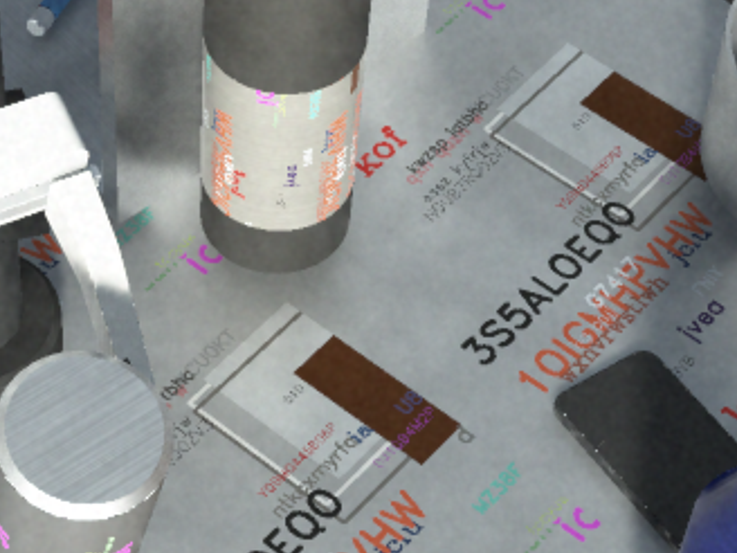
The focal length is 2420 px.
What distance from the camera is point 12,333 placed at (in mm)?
1316

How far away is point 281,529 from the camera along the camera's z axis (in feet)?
4.254

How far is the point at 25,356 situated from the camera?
1311 mm

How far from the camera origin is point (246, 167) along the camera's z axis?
1331 millimetres

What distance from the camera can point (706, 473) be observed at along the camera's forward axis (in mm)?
1328

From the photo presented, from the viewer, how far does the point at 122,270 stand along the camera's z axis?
0.950m

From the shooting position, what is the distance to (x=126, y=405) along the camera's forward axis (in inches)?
34.28
